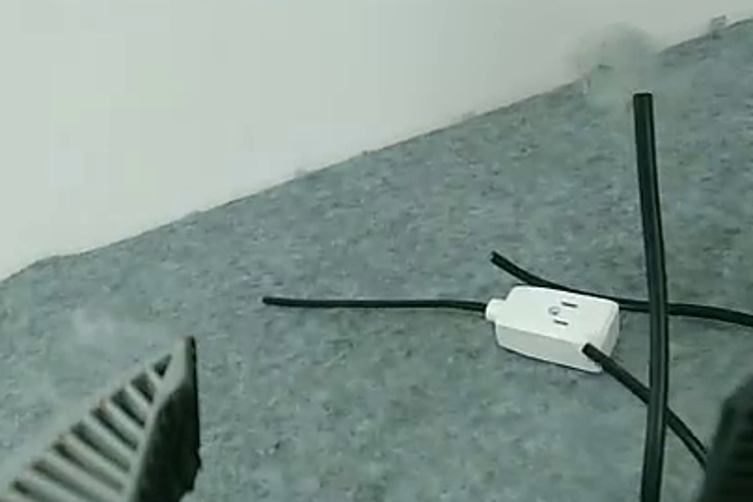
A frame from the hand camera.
### What gripper opening do I need for the white plug at x=543, y=323 in m?
~0.032 m

### How long is the white plug at x=543, y=323 physically in m?
~0.057 m

### So how far away from us is the white plug at x=543, y=323 in this picture in m?
~0.378 m

